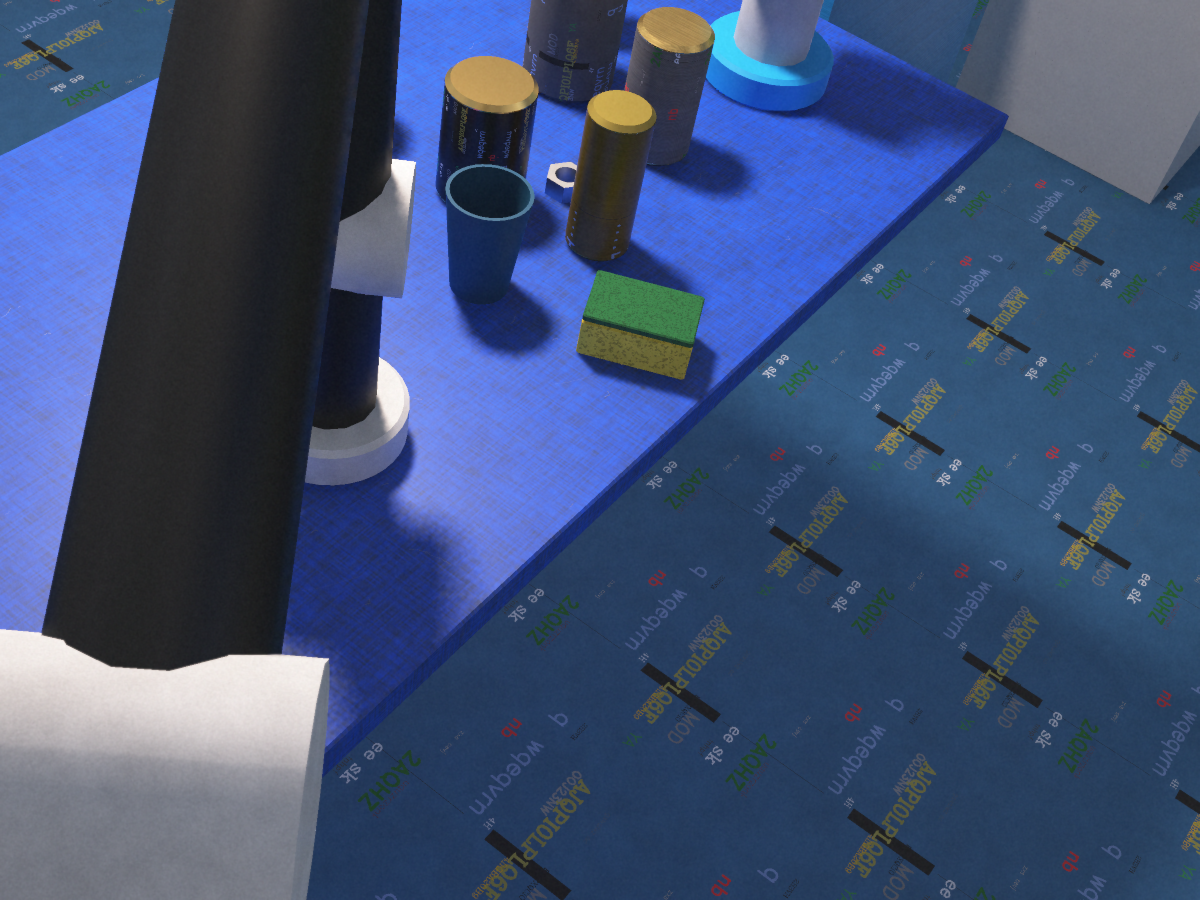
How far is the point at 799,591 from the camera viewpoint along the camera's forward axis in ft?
7.16

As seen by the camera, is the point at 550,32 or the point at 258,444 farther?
the point at 550,32

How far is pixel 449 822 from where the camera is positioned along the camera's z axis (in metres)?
1.85

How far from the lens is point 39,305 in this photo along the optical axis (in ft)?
3.57

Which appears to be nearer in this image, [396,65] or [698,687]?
[396,65]

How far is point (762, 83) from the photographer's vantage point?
1.37 metres

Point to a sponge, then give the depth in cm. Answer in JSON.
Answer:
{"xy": [640, 324], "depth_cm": 111.3}

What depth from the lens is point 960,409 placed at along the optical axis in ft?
8.18

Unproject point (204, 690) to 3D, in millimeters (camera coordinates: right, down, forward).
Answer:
(-97, 59, 369)

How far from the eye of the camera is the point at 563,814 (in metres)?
1.88

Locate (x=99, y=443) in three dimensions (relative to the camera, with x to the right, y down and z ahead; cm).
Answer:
(-13.7, -0.2, 40.9)

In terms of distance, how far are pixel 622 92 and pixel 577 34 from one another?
0.589 ft

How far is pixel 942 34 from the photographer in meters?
2.75

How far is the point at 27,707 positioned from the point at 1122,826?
1890 mm

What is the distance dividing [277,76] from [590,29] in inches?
34.44

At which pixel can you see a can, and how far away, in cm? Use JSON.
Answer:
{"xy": [670, 76], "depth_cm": 124.2}

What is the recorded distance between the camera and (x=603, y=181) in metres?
1.15

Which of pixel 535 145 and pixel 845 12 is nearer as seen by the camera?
pixel 535 145

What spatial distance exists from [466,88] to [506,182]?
0.288 ft
